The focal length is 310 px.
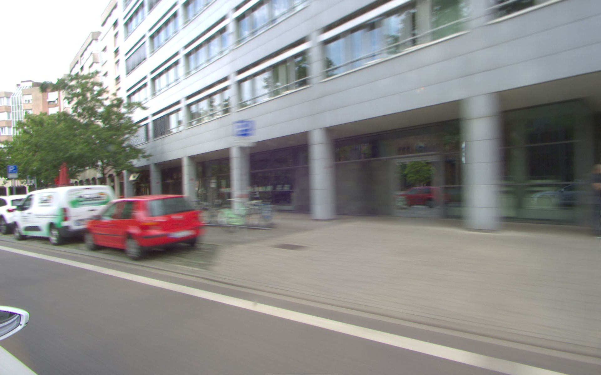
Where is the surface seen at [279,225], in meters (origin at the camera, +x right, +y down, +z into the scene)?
(-0.81, 1.18, 11.86)

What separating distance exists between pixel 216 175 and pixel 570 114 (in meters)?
24.1

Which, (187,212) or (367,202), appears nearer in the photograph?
(187,212)

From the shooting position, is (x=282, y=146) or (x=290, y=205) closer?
(x=282, y=146)

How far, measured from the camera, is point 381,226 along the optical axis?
10.4 meters

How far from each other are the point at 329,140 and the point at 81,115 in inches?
794

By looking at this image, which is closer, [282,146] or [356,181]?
[356,181]

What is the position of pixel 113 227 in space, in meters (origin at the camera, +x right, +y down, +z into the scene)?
(-4.65, 0.82, 7.64)

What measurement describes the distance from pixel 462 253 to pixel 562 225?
5.36 m

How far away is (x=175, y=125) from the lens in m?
23.5

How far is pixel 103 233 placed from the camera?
8.03 m

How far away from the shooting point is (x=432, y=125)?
470 inches

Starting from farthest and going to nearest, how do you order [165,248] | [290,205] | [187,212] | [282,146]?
[290,205]
[282,146]
[165,248]
[187,212]

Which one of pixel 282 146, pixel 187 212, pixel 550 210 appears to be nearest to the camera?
pixel 187 212

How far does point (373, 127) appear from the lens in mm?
12437

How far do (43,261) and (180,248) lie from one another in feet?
9.84

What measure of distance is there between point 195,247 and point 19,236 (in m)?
8.10

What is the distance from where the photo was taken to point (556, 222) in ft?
31.0

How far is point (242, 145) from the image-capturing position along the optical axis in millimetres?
8168

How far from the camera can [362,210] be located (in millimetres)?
14256

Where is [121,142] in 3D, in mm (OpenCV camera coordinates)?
(-11886, -3232, 20345)

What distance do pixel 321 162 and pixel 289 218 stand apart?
3.07 meters

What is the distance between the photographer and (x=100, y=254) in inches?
310
